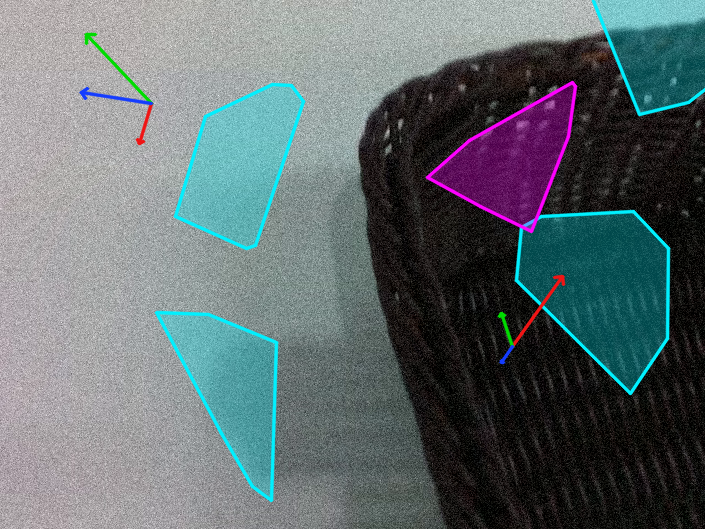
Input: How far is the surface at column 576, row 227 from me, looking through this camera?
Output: 33.6 cm
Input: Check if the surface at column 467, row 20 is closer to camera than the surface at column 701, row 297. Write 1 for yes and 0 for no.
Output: 0
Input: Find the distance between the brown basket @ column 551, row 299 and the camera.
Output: 32.8 cm
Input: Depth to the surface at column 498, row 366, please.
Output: 31.3 cm
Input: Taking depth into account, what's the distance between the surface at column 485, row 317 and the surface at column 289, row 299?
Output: 9.5 cm
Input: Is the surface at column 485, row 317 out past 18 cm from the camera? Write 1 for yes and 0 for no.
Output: 1
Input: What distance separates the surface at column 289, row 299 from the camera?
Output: 32.7 cm
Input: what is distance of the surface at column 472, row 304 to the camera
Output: 32.5 cm
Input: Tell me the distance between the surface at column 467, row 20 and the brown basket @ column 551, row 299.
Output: 17.8 cm
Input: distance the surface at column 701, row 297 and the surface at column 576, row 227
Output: 6.8 cm
